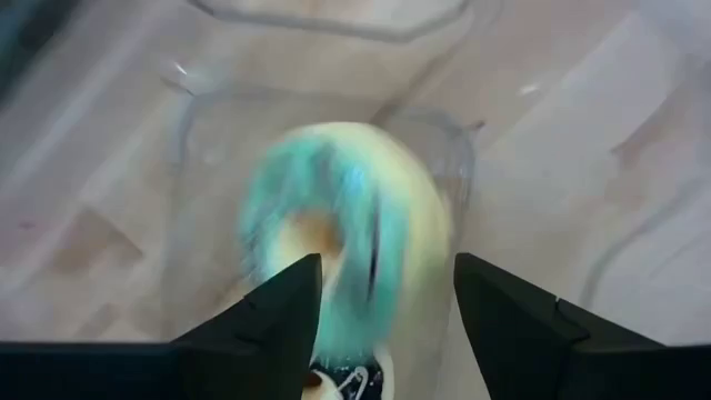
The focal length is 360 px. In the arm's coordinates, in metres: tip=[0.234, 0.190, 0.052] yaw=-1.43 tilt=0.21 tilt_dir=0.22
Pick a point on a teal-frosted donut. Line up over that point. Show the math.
Teal-frosted donut: pixel (346, 240)
Where the gripper would land: (385, 237)
Error right in the picture ≈ -0.016 m
Error up in the picture ≈ -0.003 m
Picture right, in the arm's axes = (cos(yaw), sin(yaw)) = (cos(-1.43), sin(-1.43)) = (0.140, -0.990)
Picture up, in the arm's axes = (-sin(yaw), cos(yaw)) = (0.990, 0.140)
Move = error right * picture right + error up * picture up = -0.016 * (0.140, -0.990) + (-0.003) * (0.990, 0.140) = (-0.005, 0.015) m
Goal = tip + move = (0.234, 0.190) + (-0.005, 0.015) = (0.229, 0.205) m
Distance to move = sqrt((-0.005)^2 + 0.015^2) = 0.016 m
Already lined up (within 0.02 m)? 0.016 < 0.02, so yes
